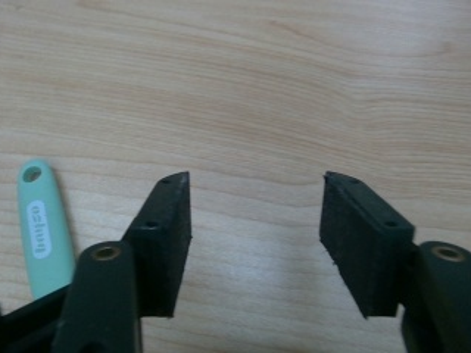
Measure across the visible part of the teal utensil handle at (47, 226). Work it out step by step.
True size ≈ 1.7 cm
Edge pixels: (21, 231), (65, 223)
Size in pixels = √((65 - 21)² + (231 - 223)²) = 45 px
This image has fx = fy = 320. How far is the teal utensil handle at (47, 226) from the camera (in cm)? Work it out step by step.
Distance from the camera = focal length · true size / size in pixels = 320 · 1.7 / 45 = 12.1 cm
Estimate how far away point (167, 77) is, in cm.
16.5
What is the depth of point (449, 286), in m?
0.057
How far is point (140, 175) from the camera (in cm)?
14.1
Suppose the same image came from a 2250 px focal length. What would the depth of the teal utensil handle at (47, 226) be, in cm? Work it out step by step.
Distance from the camera = focal length · true size / size in pixels = 2250 · 1.7 / 45 = 85.0 cm
